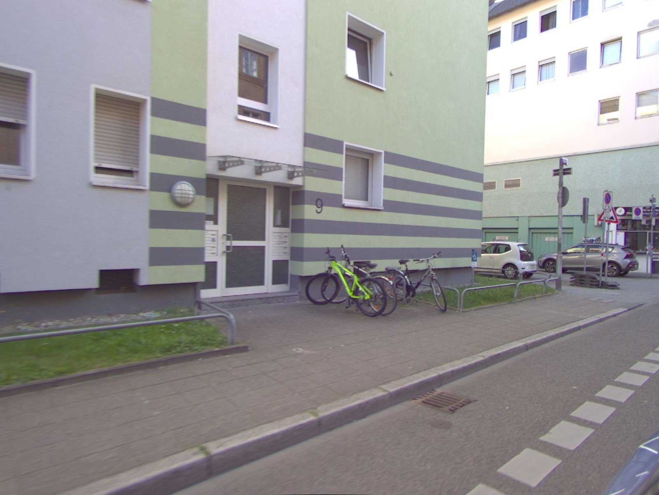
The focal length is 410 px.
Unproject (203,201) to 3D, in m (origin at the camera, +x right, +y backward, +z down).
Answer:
(-2.27, -7.32, -0.80)

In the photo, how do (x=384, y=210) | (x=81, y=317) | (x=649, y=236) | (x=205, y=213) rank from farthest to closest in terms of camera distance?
1. (x=649, y=236)
2. (x=384, y=210)
3. (x=205, y=213)
4. (x=81, y=317)

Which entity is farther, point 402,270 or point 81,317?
point 402,270

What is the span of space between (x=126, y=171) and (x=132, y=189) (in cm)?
47

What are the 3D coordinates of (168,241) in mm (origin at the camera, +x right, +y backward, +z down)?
(-2577, -6493, -94)

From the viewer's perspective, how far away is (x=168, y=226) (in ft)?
21.3

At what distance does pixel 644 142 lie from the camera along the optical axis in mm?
20813

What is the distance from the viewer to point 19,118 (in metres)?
5.40

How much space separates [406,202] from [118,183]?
264 inches

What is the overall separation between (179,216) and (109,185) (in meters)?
1.10

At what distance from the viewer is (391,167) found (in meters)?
9.93

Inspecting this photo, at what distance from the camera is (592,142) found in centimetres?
2264

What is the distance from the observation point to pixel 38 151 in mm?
5313

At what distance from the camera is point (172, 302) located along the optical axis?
661 cm

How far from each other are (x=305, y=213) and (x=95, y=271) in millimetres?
3923

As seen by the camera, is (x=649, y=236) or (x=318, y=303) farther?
(x=649, y=236)

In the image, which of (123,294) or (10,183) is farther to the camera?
(123,294)

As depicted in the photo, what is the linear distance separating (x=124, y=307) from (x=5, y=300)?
4.73 ft

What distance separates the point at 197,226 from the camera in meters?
6.78

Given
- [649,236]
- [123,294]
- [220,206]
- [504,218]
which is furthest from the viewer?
[504,218]

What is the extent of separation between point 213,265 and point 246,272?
70 centimetres

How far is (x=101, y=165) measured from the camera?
6205 millimetres

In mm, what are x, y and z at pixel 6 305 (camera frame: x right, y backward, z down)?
(-4219, -5289, 731)
